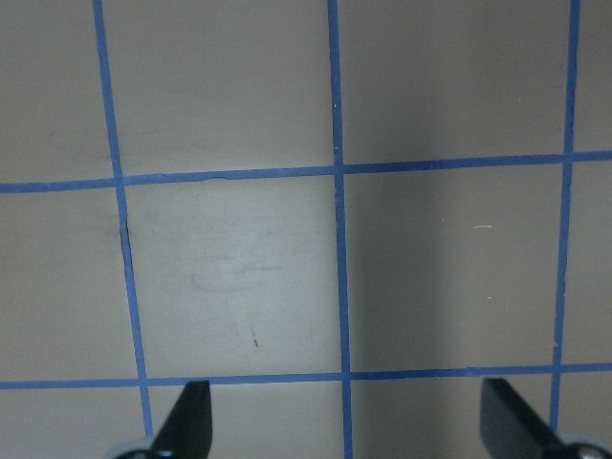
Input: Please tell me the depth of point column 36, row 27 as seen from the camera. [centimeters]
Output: Roughly 45.9 centimeters from the viewpoint.
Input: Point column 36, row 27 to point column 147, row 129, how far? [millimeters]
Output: Close to 153 millimeters.
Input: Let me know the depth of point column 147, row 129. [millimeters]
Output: About 473 millimeters from the camera.
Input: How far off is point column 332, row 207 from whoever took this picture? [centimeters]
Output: Approximately 48.1 centimeters.
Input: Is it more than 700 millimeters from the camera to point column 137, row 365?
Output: no
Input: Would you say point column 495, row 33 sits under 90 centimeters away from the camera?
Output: yes
